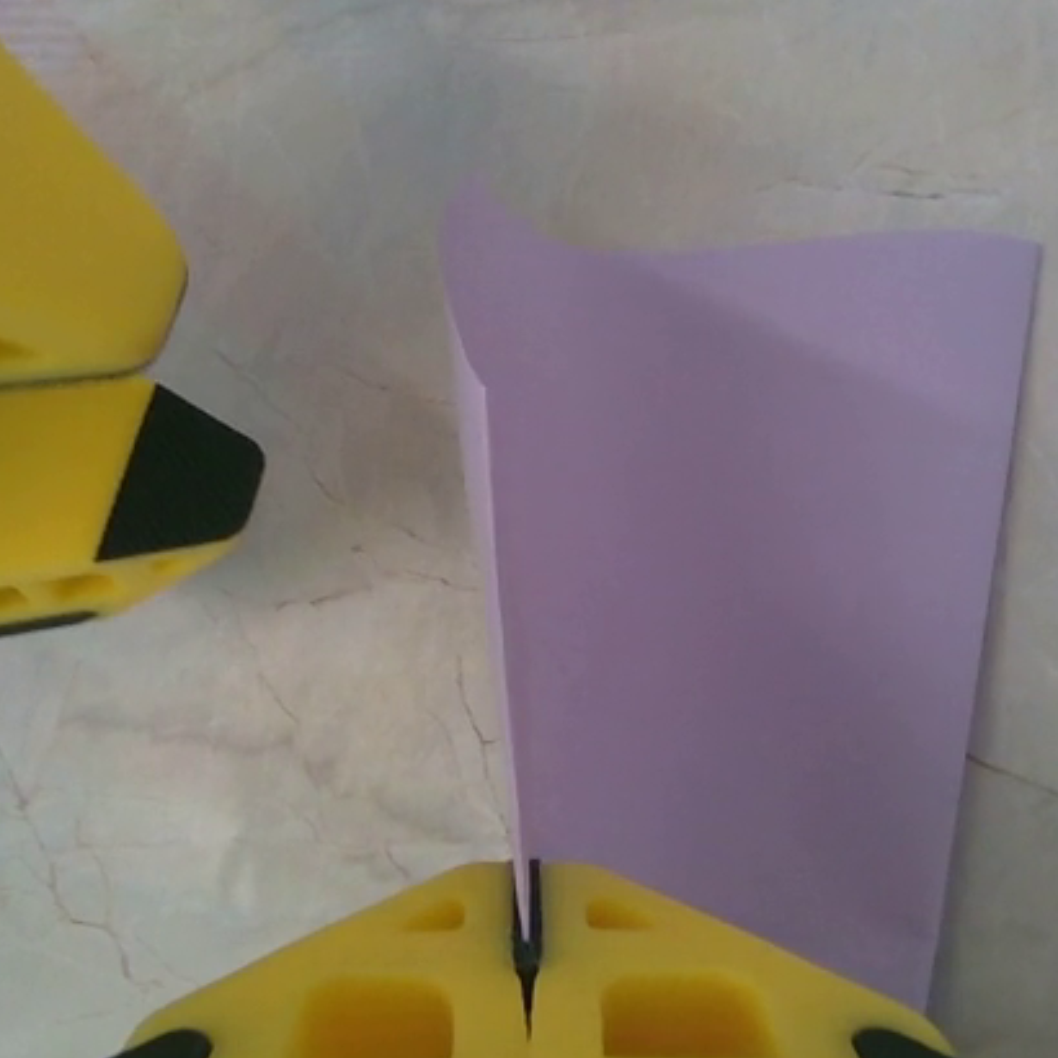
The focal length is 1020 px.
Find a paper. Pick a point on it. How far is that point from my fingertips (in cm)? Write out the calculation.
Where the fingertips would meet: pixel (530, 920), depth ≈ 9.3 cm
Paper: pixel (736, 455), depth ≈ 15.0 cm
Forward = object depth − fingertip depth = 15.0 − 9.3 = 5.7 cm
Right of the fingertips ≈ 3.1 cm
Down from the fingertips ≈ -4.7 cm
Distance = √(forward² + right² + down²) = √(5.7² + 3.1² + (-4.7)²) = 8.0 cm
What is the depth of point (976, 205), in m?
0.151
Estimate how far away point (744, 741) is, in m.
0.131
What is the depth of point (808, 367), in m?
0.151
